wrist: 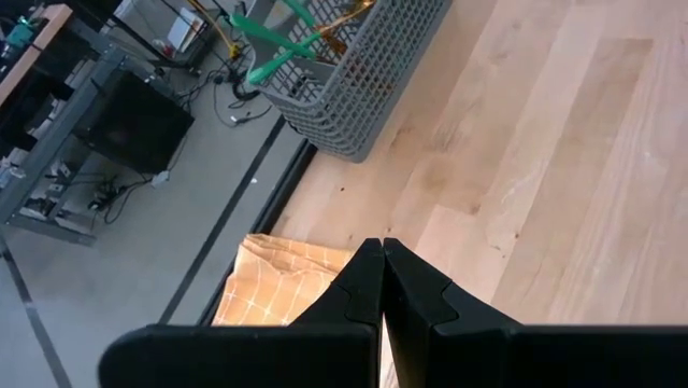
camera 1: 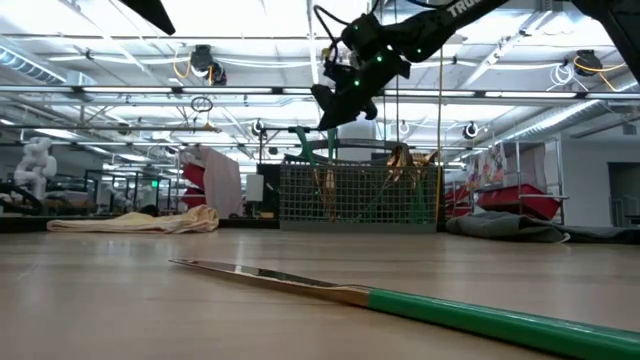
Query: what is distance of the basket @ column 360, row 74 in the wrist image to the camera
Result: 41.4 centimetres
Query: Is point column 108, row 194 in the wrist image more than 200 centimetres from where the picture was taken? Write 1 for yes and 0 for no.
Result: 1
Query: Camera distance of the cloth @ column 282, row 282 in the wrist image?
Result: 43.3 centimetres
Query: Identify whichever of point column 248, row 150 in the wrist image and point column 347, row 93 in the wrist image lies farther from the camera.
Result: Point column 248, row 150 in the wrist image
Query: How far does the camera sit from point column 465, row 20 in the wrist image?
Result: 49.7 centimetres
